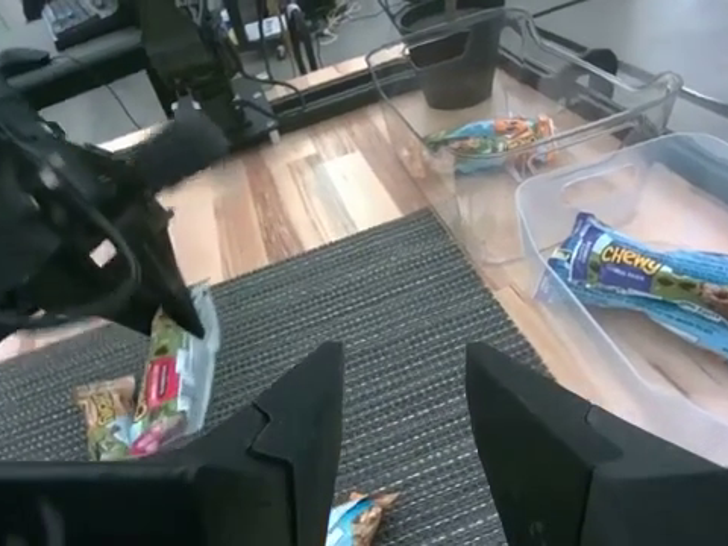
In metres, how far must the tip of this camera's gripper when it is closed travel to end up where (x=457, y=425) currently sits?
0.215

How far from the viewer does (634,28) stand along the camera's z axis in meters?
2.821

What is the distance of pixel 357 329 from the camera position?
1.242 feet

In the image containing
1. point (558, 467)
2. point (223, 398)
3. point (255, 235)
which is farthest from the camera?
point (255, 235)

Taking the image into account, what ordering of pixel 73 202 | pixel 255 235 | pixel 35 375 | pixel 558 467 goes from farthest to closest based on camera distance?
pixel 255 235, pixel 35 375, pixel 73 202, pixel 558 467

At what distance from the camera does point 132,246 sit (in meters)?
0.270

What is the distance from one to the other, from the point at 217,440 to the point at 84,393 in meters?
0.355

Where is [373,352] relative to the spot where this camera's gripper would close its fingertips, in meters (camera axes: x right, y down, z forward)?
(-0.002, 0.039, 0.250)

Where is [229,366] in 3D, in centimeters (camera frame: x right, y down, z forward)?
(-10.3, 7.2, 37.7)

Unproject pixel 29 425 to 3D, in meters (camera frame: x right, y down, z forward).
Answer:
(-0.258, 0.118, 0.374)

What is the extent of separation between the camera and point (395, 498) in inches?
10.60

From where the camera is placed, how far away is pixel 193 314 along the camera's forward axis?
311 mm

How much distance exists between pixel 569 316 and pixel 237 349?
24.8 cm

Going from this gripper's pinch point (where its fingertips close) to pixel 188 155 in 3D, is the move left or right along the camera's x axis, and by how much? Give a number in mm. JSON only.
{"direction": "left", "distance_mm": 102}

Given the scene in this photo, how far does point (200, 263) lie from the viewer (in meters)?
0.485

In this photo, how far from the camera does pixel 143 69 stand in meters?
1.049

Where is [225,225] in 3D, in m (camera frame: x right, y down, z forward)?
(-0.148, -0.051, 0.525)

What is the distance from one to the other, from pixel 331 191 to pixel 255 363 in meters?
0.225

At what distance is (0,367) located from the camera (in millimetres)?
430

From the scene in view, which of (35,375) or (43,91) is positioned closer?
(35,375)

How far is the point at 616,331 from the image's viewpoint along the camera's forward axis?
33.1cm

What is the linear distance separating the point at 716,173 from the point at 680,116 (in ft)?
6.963

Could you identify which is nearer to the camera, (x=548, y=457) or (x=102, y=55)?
(x=548, y=457)

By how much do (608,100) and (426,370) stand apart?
358 millimetres

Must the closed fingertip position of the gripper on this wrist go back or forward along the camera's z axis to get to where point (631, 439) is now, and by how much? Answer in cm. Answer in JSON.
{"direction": "back", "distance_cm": 4.4}

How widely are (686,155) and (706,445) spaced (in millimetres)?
267

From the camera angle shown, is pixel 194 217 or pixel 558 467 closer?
pixel 558 467
